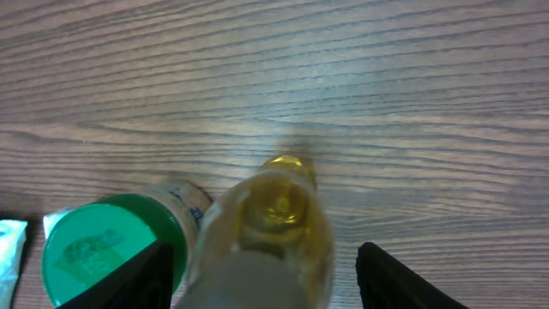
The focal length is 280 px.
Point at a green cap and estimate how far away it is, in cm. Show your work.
Position in the image: (107, 230)
Opposite edges: (43, 256), (184, 237)
Span in the image = √((184 − 43)² + (256 − 237)²) = 142 px
Actual span ≈ 6.9 cm
Depth = focal length × actual span ÷ span in the image = 280 × 6.9 ÷ 142 = 13.6 cm
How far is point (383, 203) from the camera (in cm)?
20.0
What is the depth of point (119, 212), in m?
0.133
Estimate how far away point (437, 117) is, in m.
0.194
